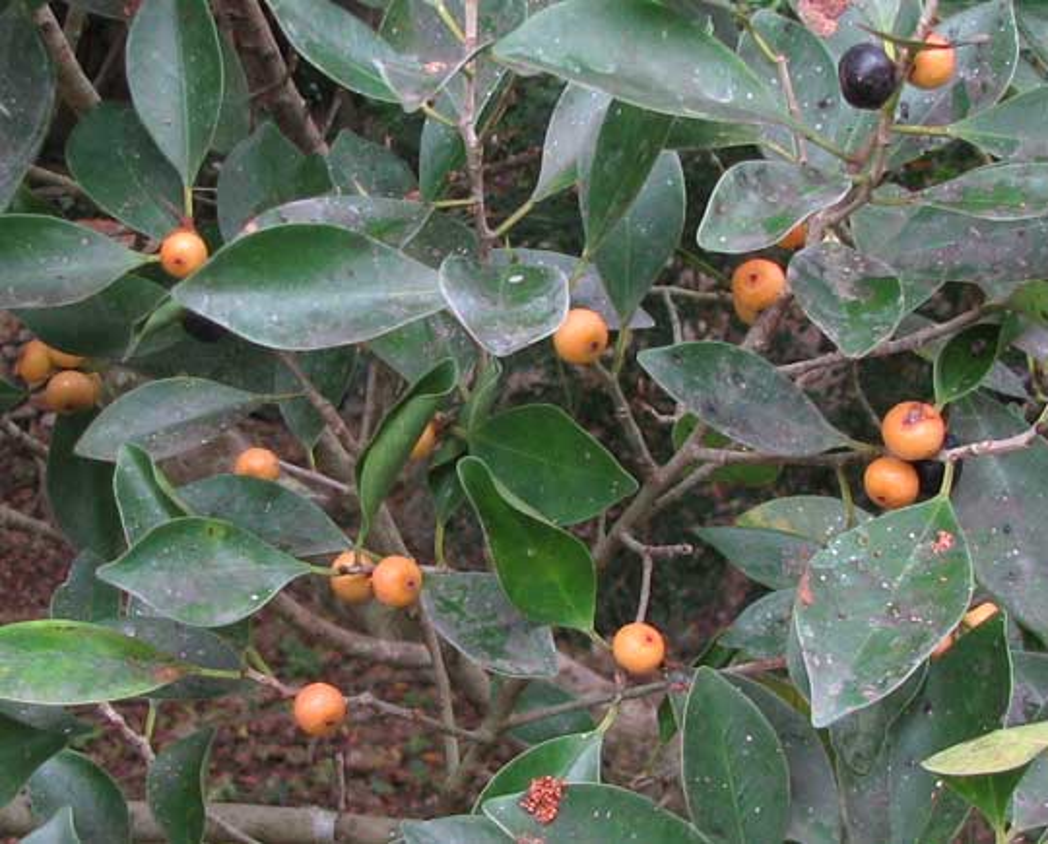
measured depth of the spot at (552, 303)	0.362 m
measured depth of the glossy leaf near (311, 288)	0.374 m
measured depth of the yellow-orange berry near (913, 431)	0.385 m
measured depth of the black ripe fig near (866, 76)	0.349 m
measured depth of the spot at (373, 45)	0.406 m
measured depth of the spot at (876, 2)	0.371 m
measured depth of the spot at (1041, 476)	0.399 m
